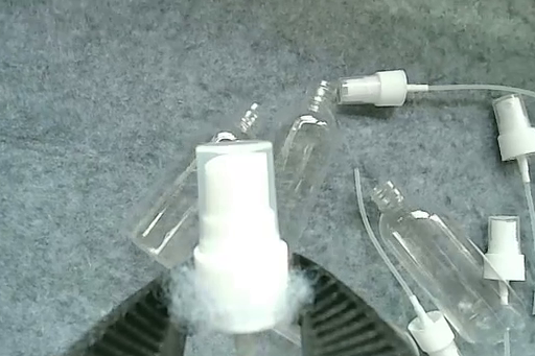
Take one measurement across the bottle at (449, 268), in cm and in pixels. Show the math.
Real span ≈ 12.4 cm
Opposite edges: (380, 186), (503, 332)
Span in the image = √((503 − 380)² + (332 − 186)²) = 191 px
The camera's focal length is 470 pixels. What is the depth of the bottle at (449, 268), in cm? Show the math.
Depth = focal length × real span / span in the image = 470 × 12.4 / 191 = 30.5 cm
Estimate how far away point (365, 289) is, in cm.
31.0
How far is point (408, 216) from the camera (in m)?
0.315
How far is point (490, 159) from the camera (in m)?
0.321
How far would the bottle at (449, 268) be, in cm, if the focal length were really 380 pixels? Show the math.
Depth = focal length × real span / span in the image = 380 × 12.4 / 191 = 24.7 cm
